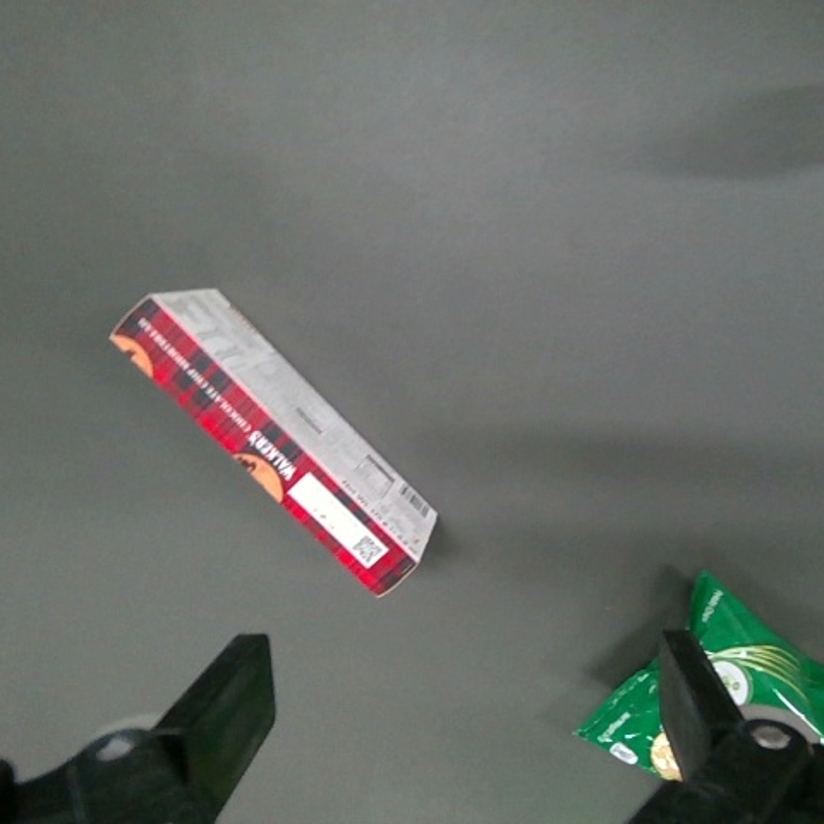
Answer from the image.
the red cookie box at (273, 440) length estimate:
23.9 centimetres.
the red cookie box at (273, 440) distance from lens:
42.0 centimetres.
